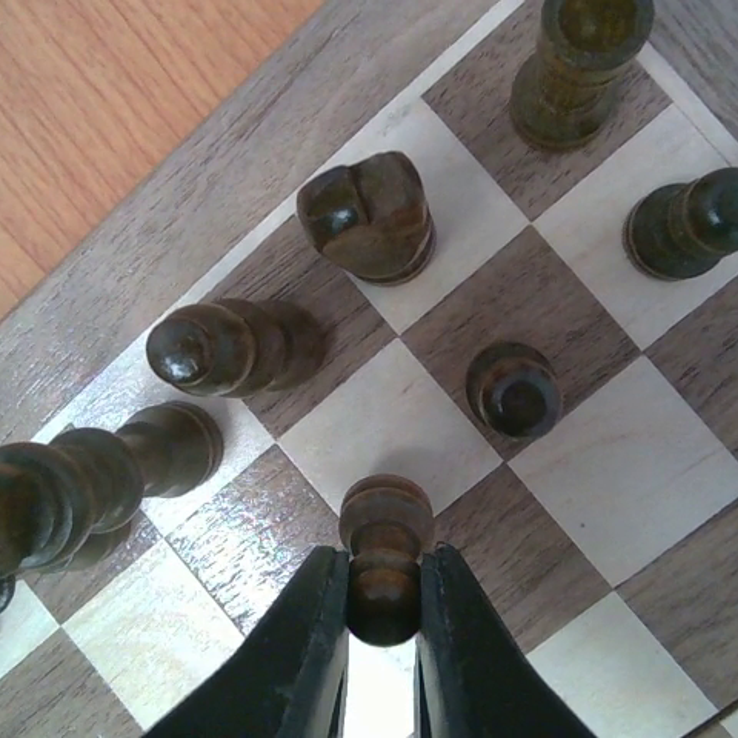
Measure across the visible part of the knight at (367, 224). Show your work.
True size ≈ 1.6 cm
Edge pixels: (311, 242), (428, 206)
Size in pixels = √((428 - 311)² + (242 - 206)²) = 122 px
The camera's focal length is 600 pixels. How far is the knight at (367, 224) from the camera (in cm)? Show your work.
Depth = focal length × true size / size in pixels = 600 × 1.6 / 122 = 7.9 cm
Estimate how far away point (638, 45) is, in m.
0.072
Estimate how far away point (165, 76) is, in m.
0.137
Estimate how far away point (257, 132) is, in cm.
11.1
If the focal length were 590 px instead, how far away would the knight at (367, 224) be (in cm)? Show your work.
Depth = focal length × true size / size in pixels = 590 × 1.6 / 122 = 7.7 cm
